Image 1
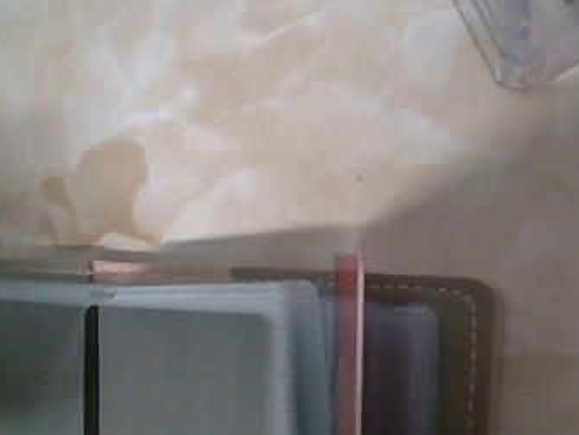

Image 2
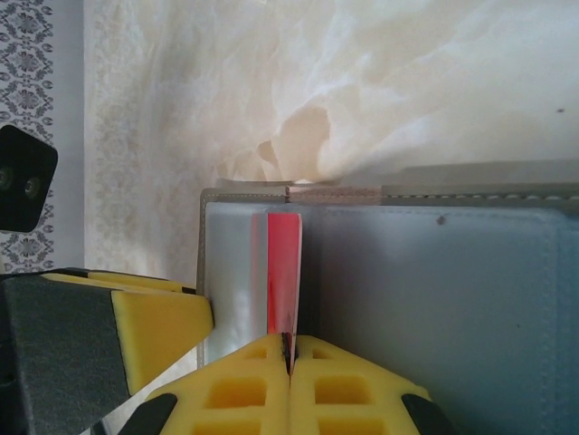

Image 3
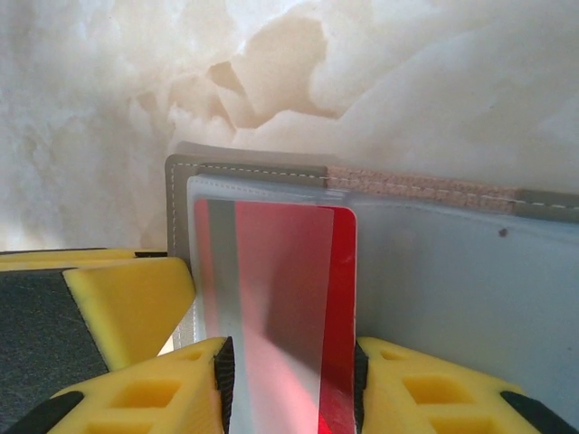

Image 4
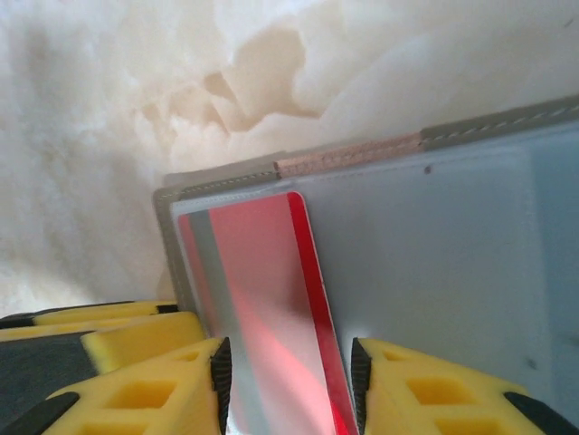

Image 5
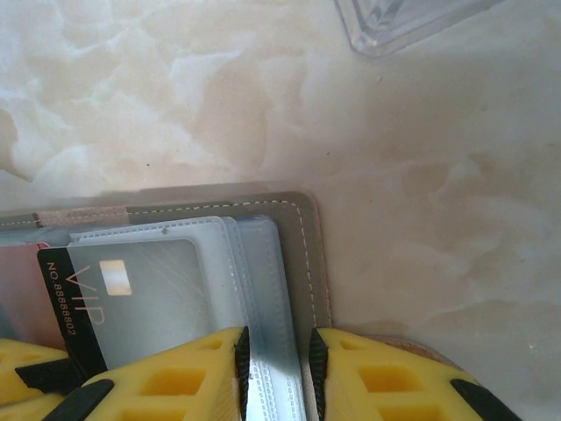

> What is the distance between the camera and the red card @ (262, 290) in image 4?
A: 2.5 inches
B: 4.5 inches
B
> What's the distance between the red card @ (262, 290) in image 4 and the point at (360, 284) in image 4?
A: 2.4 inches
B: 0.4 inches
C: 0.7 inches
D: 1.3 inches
D
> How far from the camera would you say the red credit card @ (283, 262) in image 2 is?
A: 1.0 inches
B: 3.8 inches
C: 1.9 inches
B
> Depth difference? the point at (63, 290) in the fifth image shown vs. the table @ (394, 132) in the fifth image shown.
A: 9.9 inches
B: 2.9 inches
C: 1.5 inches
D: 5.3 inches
C
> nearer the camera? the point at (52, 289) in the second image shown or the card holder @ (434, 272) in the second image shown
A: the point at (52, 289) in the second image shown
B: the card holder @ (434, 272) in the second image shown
B
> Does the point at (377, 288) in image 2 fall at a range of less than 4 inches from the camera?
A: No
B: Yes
B
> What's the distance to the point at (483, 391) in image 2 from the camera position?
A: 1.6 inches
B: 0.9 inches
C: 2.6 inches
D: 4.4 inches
C
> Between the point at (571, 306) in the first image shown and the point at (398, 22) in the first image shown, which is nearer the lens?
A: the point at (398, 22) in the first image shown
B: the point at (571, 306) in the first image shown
B
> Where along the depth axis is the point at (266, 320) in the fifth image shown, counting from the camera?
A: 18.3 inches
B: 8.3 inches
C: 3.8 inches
C
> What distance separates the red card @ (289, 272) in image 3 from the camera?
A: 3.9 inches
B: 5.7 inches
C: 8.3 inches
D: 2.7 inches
A
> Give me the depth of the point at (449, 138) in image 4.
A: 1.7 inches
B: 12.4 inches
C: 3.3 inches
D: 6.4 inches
C
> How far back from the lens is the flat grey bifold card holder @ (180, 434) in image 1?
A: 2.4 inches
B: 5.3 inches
B
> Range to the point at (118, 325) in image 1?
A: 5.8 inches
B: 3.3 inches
A
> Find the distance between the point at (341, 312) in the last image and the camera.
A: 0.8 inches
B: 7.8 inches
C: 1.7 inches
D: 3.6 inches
D
